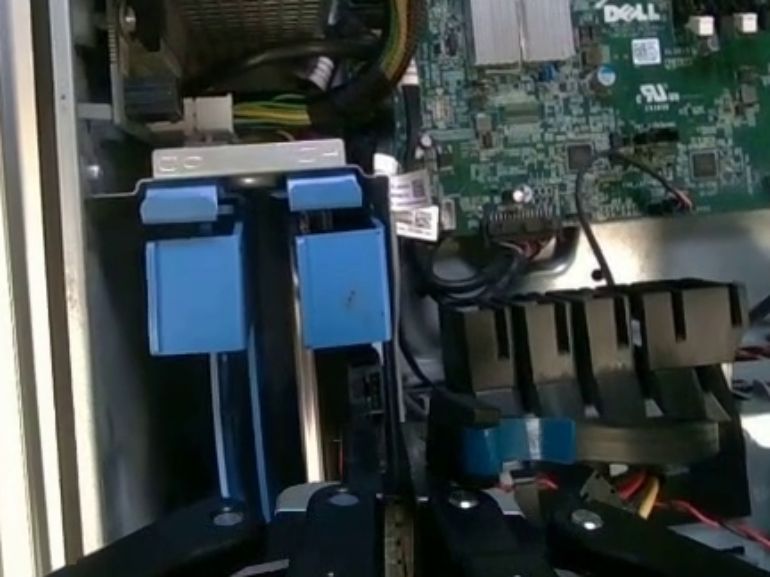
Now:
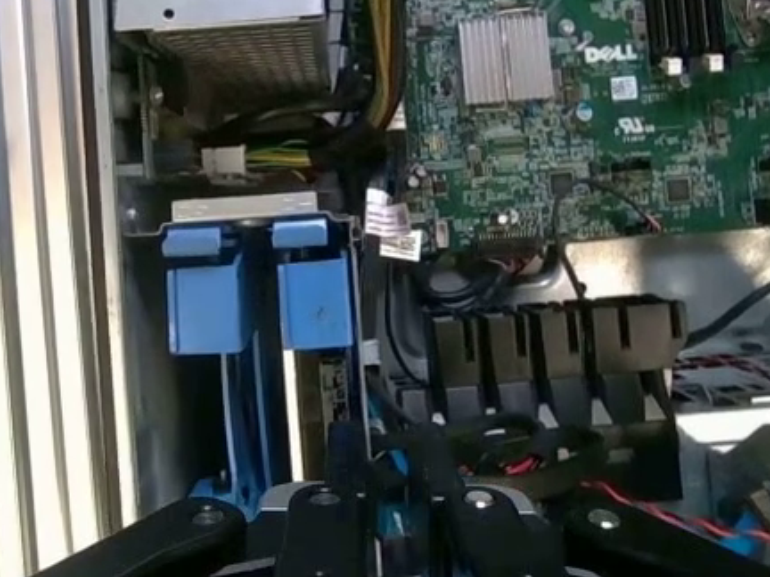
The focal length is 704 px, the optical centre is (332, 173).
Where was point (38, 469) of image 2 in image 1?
out of view
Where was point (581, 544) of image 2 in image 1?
on the gripper
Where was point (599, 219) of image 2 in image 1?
[621, 198]
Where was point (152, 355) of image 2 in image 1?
[118, 358]
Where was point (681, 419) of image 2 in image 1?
[745, 420]
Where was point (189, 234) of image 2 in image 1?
[176, 194]
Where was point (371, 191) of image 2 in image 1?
[379, 157]
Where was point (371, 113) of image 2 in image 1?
[384, 60]
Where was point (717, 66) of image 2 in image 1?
[751, 26]
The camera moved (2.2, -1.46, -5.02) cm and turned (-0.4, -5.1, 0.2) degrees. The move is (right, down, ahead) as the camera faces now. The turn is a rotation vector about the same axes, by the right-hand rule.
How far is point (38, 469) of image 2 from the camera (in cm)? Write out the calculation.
Match in image 1: out of view, so can't triangulate
Depth ≈ 36.7 cm
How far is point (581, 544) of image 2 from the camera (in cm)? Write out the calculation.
Match in image 1: it moves with the camera, so can't triangulate
Depth ≈ 9.3 cm
